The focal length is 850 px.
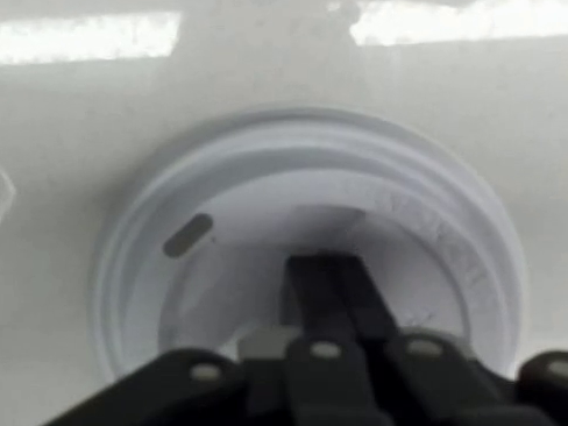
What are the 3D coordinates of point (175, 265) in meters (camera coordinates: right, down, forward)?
(-0.022, 0.011, 0.171)

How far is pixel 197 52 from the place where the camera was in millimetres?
163

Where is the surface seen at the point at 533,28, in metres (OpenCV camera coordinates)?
(0.046, -0.034, 0.168)

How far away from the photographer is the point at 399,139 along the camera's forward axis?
0.17 m

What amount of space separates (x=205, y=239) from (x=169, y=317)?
0.76 inches

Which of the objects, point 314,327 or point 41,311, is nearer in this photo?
point 314,327

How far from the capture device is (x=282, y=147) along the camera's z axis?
0.545 ft

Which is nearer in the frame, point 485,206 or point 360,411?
point 360,411

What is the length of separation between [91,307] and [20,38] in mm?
58

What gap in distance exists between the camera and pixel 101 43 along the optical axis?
0.16m

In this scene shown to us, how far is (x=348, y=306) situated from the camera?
0.484ft

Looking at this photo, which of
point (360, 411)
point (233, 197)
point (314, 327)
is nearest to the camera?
point (360, 411)

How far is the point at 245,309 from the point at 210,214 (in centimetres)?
2.2

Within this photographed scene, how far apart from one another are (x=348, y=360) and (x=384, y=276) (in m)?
0.05

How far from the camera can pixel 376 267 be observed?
17.4 cm

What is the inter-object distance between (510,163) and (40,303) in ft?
0.33

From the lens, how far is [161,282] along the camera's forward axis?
6.76 inches

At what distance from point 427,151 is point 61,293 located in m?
0.08

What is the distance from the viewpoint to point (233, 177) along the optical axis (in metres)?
0.17

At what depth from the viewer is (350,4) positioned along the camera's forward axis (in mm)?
163

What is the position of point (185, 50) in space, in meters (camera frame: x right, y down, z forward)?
(-0.019, -0.031, 0.162)

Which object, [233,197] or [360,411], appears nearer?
[360,411]

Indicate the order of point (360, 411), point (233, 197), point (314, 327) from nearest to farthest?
point (360, 411)
point (314, 327)
point (233, 197)
